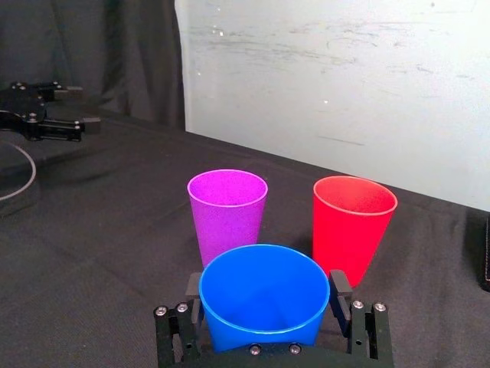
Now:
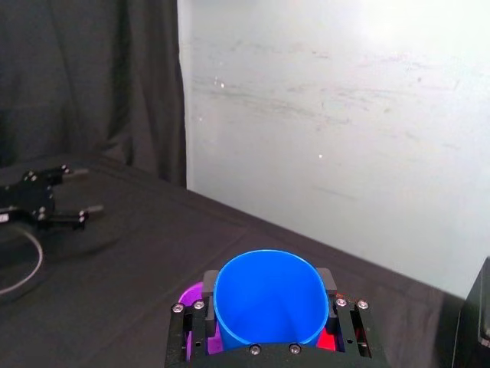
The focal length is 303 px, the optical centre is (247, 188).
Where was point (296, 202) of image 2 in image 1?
[301, 154]
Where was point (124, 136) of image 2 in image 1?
[119, 91]
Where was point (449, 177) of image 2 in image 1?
[463, 111]
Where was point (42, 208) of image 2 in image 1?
[33, 114]
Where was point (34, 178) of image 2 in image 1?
[22, 87]
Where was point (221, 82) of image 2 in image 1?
[220, 30]
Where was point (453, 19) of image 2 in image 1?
out of view
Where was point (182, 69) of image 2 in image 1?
[178, 19]
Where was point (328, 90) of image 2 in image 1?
[333, 27]
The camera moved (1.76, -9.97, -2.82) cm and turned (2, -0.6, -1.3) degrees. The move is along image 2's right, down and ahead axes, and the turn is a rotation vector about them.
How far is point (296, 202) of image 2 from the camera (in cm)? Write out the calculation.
Match in image 1: (301, 154)
Lens distortion: small
Corrected for the turn = (301, 154) rotated by (-2, 0.6, 1.3) degrees = (305, 166)
Disparity in y = 166 − 202 = -36 px
Pixels from centre = 166 − 188 = -22 px
Depth = (focal length × move down − pixels from centre × move ahead) / disparity = (303 × (-9.97) − (-22) × (-2.82)) / (-36) = (-3020.91 − 62.04) / (-36) = -3082.95 / (-36) = 85.6 cm
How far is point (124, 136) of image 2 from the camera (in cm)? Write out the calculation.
Match in image 1: (119, 91)
Lens distortion: small
Corrected for the turn = (119, 91) rotated by (-2, 0.6, 1.3) degrees = (126, 100)
Disparity in y = 100 − 136 = -36 px
Pixels from centre = 100 − 188 = -88 px
Depth = (focal length × move down − pixels from centre × move ahead) / disparity = (303 × (-9.97) − (-88) × (-2.82)) / (-36) = (-3020.91 − 248.16) / (-36) = -3269.07 / (-36) = 90.8 cm
